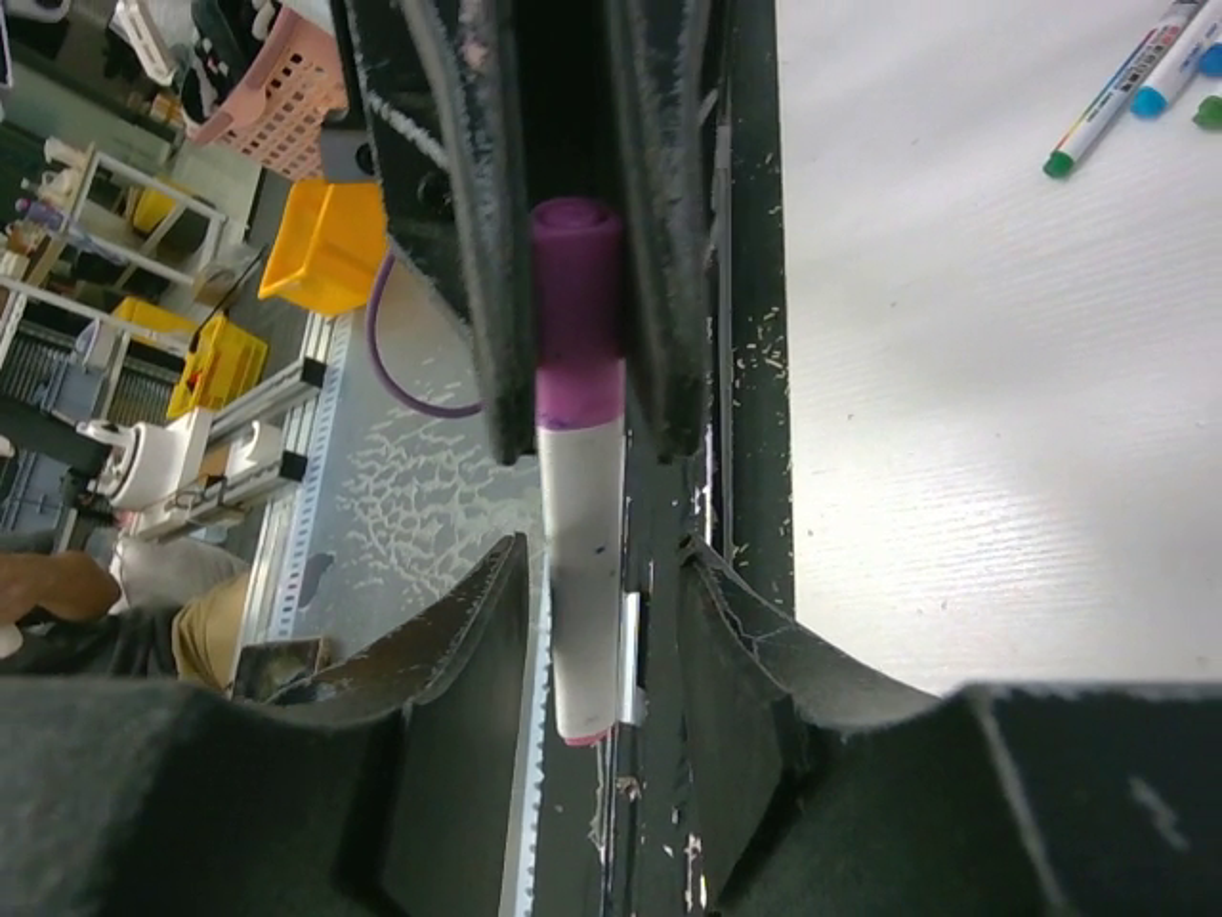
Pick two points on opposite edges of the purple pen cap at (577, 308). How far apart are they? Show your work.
True span ≈ 3.1 cm
Edge pixels: (576, 199), (580, 428)
Span in pixels = √((580 − 576)² + (428 − 199)²) = 229 px
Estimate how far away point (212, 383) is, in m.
3.223
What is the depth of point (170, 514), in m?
0.914
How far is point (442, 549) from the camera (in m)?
0.555
